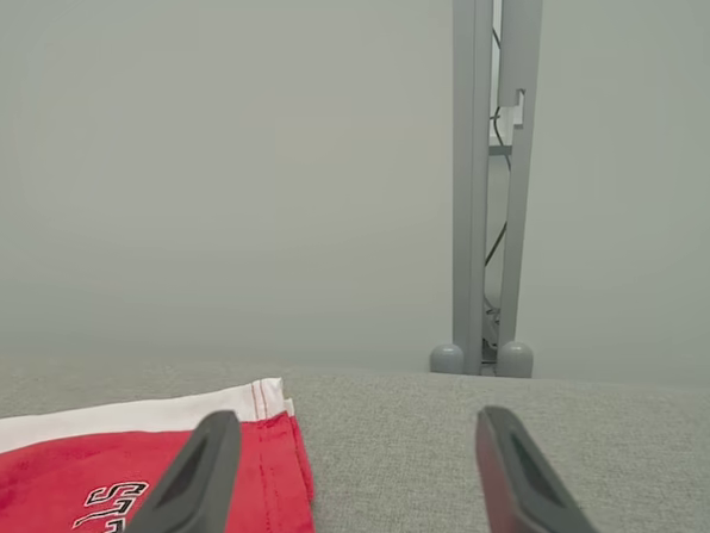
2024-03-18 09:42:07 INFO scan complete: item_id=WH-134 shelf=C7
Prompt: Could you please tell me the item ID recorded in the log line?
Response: WH-134

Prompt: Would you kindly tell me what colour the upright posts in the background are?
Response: The upright posts are grey.

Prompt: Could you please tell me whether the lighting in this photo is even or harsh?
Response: Even and soft

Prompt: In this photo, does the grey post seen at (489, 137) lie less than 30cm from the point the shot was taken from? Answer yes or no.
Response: No

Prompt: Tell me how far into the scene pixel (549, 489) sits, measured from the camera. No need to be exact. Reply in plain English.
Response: Maybe 8cm.

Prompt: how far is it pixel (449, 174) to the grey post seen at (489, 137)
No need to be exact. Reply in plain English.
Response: roughly 5cm

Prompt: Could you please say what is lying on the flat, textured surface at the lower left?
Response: A piece of fabric with lettering

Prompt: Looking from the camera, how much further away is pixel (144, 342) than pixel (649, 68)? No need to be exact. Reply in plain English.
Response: The gap is 19cm.

